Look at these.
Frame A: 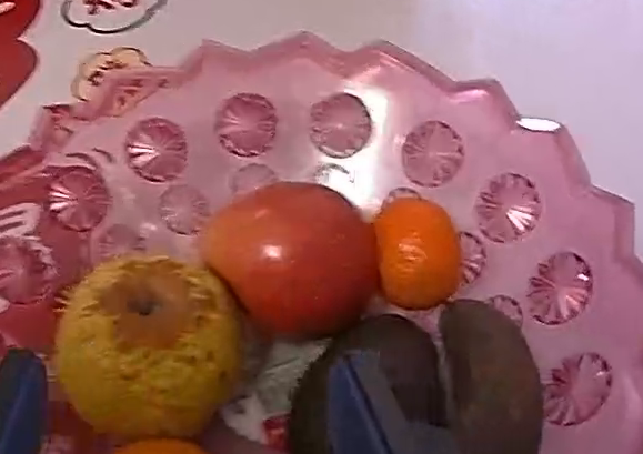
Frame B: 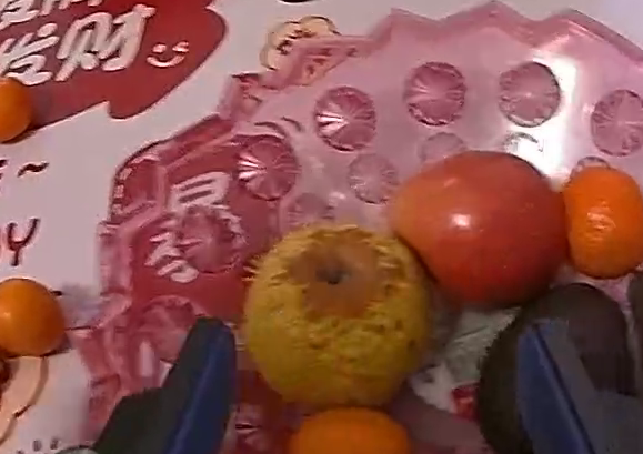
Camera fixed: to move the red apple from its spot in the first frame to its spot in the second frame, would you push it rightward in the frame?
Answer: yes
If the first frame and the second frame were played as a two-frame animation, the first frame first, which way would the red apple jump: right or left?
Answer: right
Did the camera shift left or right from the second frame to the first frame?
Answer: right
